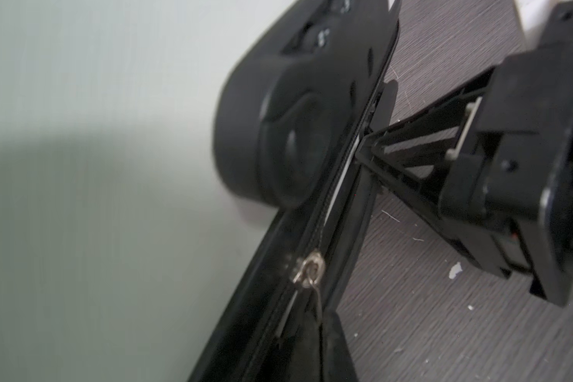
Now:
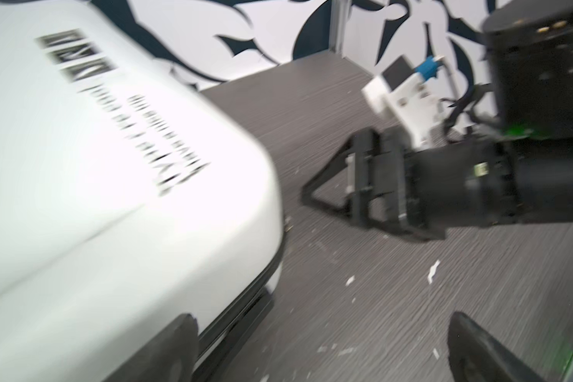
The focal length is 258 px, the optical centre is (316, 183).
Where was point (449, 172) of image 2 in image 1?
moved
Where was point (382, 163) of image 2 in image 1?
moved
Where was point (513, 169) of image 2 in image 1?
moved
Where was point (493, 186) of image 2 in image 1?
moved
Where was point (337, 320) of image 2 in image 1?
[448, 353]
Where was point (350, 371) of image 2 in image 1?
out of view
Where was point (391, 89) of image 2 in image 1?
moved
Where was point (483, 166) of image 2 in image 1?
moved
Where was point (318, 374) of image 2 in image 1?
out of view
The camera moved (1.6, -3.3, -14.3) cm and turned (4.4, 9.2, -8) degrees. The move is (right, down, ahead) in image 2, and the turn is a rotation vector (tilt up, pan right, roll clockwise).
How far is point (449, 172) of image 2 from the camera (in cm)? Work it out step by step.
In image 1: it moved, so can't triangulate
Estimated depth ≈ 16.9 cm
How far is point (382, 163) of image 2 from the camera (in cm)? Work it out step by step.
In image 1: it moved, so can't triangulate
Estimated depth ≈ 18.3 cm
